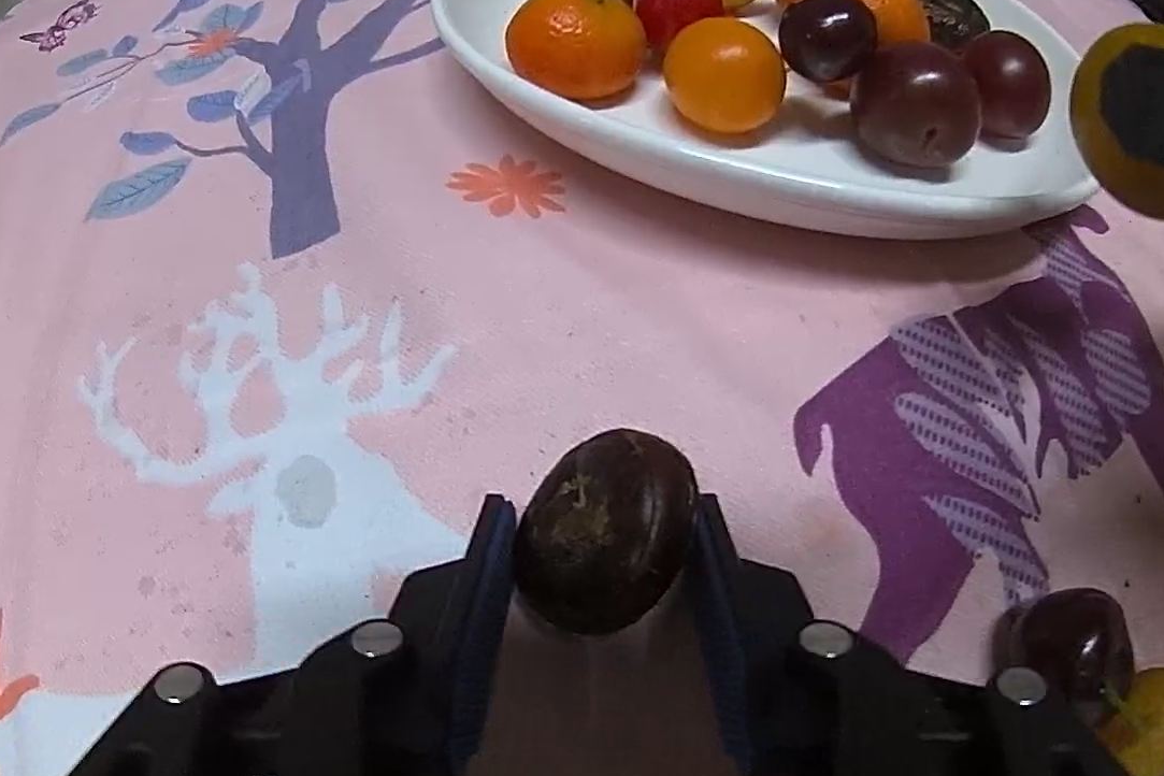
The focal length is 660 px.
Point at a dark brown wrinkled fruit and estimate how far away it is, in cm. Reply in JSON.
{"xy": [603, 560], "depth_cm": 10.4}
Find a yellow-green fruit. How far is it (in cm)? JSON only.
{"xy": [1087, 121], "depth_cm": 8.7}
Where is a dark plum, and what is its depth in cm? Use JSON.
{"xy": [1075, 643], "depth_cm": 8.7}
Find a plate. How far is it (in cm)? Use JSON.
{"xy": [714, 174], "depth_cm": 13.8}
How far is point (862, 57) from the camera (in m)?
0.16
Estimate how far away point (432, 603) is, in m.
0.09
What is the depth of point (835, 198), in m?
0.13
